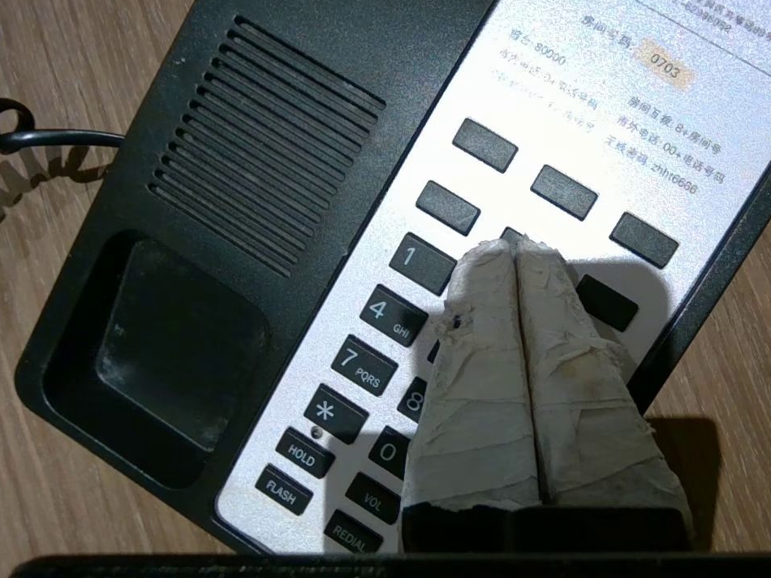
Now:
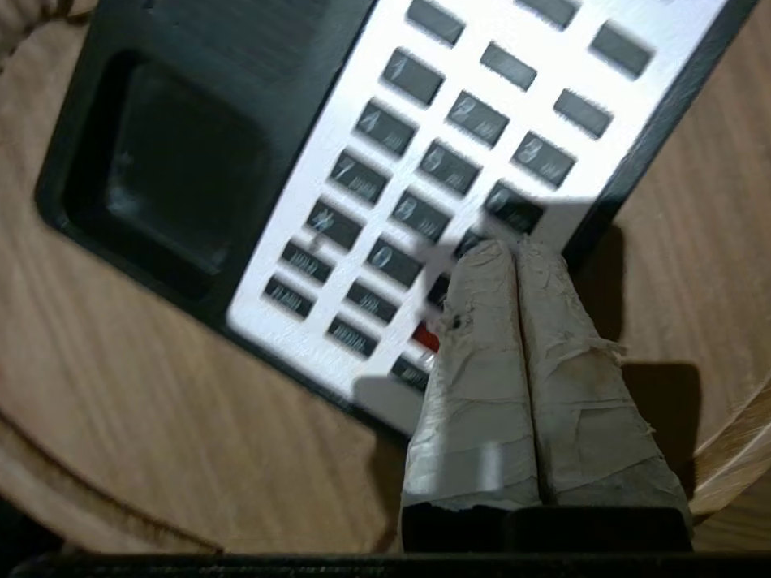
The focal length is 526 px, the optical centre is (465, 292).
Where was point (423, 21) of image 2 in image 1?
[434, 210]
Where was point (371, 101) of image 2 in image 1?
[378, 288]
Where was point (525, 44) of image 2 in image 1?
[543, 231]
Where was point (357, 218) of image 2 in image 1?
[360, 410]
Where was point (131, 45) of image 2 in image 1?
[133, 224]
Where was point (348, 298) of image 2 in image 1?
[348, 495]
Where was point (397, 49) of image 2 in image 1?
[407, 235]
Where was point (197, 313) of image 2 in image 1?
[182, 502]
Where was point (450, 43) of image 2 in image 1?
[463, 232]
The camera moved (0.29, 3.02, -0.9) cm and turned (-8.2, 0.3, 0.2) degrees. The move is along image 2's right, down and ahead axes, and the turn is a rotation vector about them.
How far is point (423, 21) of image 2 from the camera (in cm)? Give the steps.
Same point in image 1: (434, 210)
Lens distortion: small
Corrected for the turn = (434, 210) rotated by (8.2, -0.3, -0.2) degrees = (430, 131)
Disparity in y = 131 − 21 = 110 px
Pixels from centre = 131 − 292 = -161 px
Depth = (focal length × move down − pixels from centre × move ahead) ÷ disparity = (526 × 3.02 − (-161) × (-0.9)) ÷ 110 = (1588.52 − 144.9) ÷ 110 = 1443.62 ÷ 110 = 13.1 cm
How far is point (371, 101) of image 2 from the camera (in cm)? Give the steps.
Same point in image 1: (378, 288)
Lens distortion: small
Corrected for the turn = (378, 288) rotated by (8.2, -0.3, -0.2) degrees = (374, 212)
Disparity in y = 212 − 101 = 111 px
Pixels from centre = 212 − 292 = -80 px
Depth = (focal length × move down − pixels from centre × move ahead) ÷ disparity = (526 × 3.02 − (-80) × (-0.9)) ÷ 111 = (1588.52 − 72) ÷ 111 = 1516.52 ÷ 111 = 13.7 cm
